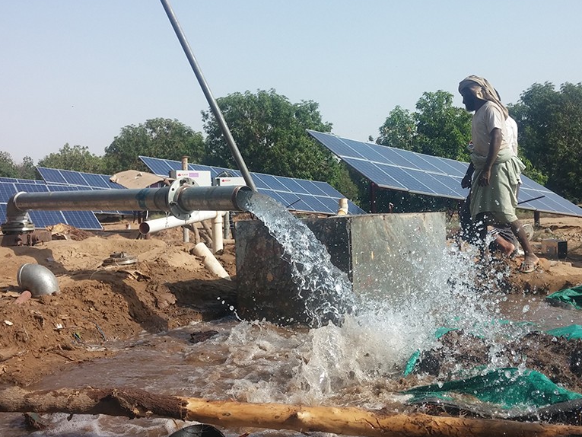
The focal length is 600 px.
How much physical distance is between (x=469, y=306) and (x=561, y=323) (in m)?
0.93

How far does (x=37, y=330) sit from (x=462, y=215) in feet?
16.4

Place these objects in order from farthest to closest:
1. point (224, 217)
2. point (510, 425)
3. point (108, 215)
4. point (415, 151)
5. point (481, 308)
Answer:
point (415, 151)
point (108, 215)
point (224, 217)
point (481, 308)
point (510, 425)

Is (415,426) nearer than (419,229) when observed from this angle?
Yes

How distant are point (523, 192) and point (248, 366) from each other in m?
11.7

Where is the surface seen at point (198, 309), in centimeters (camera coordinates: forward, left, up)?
(596, 92, -90)

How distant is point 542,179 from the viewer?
1085 inches

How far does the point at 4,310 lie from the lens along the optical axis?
4.82 m

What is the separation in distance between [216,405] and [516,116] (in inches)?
1455

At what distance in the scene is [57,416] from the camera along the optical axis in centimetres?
313

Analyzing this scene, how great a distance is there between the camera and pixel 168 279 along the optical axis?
251 inches

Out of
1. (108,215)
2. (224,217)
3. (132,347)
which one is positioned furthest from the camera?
(108,215)

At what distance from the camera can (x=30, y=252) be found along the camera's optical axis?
281 inches

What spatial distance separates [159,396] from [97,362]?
1.97 m

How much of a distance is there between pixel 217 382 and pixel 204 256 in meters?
3.85

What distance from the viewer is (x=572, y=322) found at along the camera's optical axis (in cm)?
516

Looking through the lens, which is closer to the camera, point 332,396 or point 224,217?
point 332,396

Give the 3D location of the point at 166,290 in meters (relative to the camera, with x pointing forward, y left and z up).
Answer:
(6.06, 1.25, -0.73)

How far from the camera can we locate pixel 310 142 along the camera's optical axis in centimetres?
3034

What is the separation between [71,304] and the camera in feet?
17.4

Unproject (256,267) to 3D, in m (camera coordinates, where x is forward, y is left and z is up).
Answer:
(5.63, 0.33, -0.46)

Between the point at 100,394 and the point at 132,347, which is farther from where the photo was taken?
the point at 132,347

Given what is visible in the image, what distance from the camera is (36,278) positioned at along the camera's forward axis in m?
5.47
